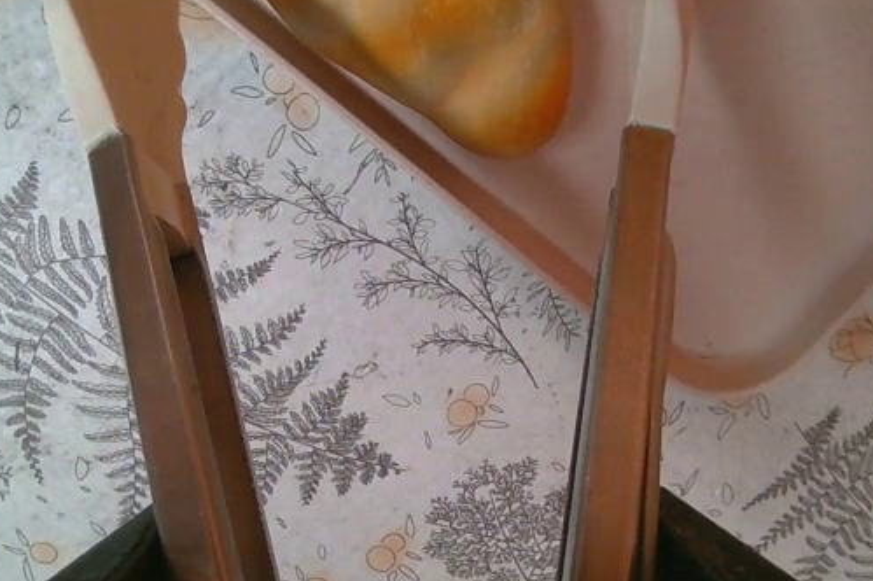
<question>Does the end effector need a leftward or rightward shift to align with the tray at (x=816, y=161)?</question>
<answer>right</answer>
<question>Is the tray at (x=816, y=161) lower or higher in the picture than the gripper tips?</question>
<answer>higher</answer>
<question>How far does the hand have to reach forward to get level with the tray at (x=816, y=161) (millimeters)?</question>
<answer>129 millimeters</answer>
